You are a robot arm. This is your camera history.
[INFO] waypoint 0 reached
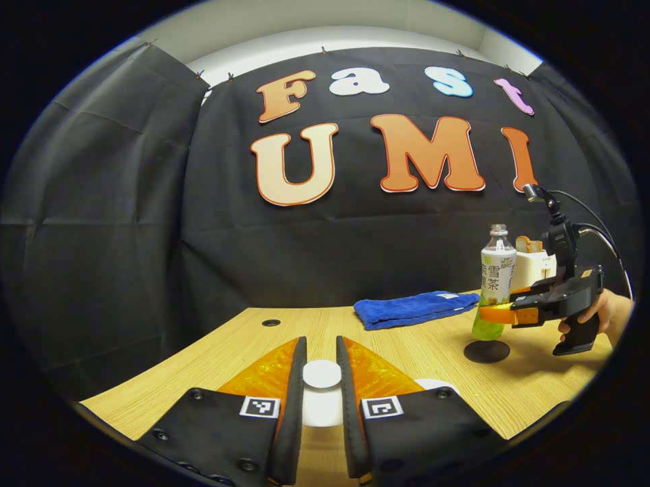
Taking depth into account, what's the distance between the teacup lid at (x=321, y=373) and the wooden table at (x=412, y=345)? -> 40.9 cm
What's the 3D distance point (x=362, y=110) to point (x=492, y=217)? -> 63.5 cm
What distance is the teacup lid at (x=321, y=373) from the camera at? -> 9.9 cm
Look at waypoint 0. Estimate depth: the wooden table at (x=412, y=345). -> 40.8 cm
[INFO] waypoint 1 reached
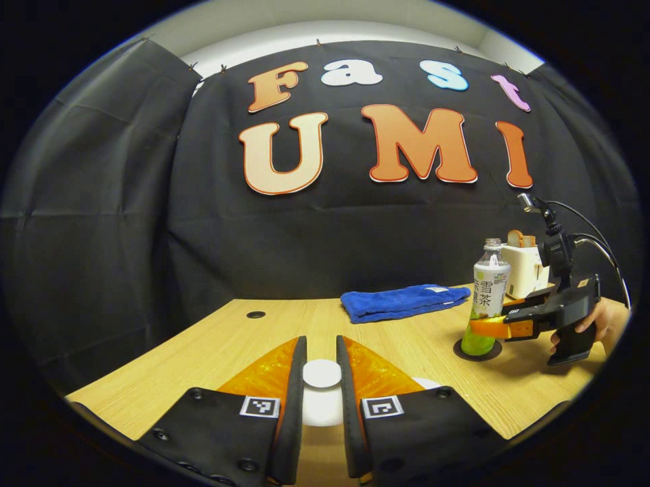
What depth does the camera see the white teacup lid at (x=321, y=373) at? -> 9.9 cm
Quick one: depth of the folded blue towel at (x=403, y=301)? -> 56.1 cm
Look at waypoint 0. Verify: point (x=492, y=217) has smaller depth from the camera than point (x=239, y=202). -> yes
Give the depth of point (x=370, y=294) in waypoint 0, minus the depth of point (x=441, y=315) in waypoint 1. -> 21.2 cm
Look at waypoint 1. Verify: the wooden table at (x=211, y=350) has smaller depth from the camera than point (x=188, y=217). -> yes
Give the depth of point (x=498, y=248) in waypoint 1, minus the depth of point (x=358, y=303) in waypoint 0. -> -40.1 cm
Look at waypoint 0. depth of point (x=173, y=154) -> 66.0 cm
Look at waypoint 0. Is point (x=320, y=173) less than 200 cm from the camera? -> yes
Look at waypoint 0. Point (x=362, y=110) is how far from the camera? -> 65.6 cm
